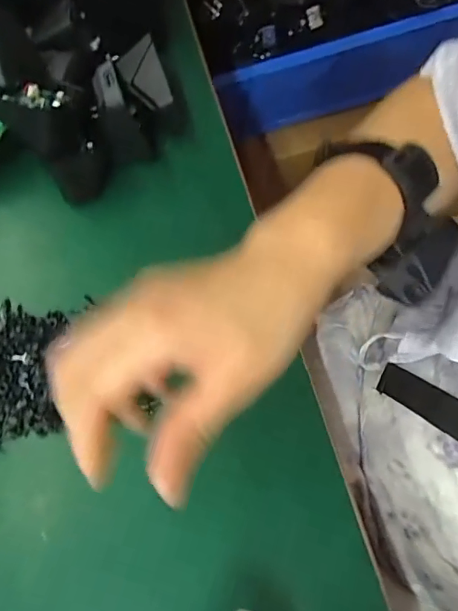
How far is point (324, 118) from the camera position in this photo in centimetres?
77.4

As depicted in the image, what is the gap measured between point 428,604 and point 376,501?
78 mm

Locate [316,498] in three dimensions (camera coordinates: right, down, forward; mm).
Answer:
(70, 158, 386)

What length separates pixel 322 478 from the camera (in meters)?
0.397

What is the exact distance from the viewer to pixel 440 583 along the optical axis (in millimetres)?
334

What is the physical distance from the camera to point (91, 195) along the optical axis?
33.9 centimetres

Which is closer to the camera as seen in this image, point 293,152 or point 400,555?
point 400,555

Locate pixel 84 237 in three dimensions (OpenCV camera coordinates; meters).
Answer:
(-0.111, -0.052, 0.349)

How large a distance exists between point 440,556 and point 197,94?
39.6 cm

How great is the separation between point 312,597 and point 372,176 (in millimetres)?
283

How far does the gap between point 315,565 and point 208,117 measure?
36.1cm

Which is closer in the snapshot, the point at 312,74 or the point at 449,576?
the point at 449,576

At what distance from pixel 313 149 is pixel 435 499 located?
576 mm

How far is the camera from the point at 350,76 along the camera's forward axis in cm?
70.3

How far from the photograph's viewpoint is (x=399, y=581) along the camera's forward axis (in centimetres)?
36.9

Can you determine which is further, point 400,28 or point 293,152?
point 293,152

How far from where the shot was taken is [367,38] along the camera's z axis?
25.50 inches

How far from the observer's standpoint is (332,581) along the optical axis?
0.340 metres

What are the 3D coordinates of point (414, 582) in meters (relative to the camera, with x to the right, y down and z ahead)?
(0.138, 0.208, 0.356)

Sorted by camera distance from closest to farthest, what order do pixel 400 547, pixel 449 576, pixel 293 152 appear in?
1. pixel 449 576
2. pixel 400 547
3. pixel 293 152

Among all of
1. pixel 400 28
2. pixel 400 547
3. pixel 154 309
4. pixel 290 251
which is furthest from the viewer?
pixel 400 28

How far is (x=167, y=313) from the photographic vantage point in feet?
0.625

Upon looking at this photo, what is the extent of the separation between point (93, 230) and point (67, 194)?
0.034 metres
